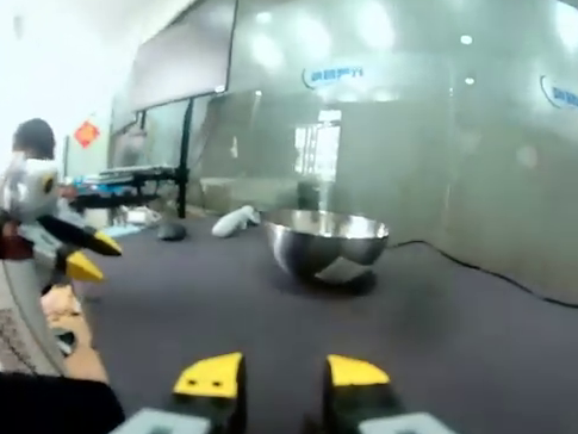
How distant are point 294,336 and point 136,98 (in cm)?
122.1

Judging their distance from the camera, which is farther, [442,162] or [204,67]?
[204,67]

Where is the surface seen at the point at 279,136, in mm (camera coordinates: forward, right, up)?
(949, -36, 317)

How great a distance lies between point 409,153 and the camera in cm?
65.7

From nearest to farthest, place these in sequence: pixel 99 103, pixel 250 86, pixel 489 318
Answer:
pixel 489 318 → pixel 250 86 → pixel 99 103

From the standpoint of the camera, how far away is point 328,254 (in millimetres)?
293

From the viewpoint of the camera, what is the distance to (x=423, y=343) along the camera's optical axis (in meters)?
0.22

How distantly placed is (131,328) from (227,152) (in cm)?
104.4

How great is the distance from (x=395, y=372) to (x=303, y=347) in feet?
0.30

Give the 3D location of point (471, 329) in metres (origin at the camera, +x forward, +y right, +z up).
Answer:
(0.241, 0.244, -0.141)

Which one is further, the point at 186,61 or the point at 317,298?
the point at 186,61

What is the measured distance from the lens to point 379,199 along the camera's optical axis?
29.00 inches

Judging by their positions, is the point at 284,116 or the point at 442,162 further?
the point at 284,116

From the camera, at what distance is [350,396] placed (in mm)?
69

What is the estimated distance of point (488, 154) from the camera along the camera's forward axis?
0.50 metres

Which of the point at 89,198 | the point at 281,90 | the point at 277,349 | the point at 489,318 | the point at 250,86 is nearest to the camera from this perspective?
the point at 277,349

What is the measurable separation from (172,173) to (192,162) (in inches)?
18.38

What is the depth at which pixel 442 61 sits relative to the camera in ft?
1.76

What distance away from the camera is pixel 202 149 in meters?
1.27

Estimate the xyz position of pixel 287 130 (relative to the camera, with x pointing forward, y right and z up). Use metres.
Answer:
(0.922, -0.003, 0.333)

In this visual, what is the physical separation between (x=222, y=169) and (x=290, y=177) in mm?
414

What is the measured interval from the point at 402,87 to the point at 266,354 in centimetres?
77.3

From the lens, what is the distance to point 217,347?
0.657 feet
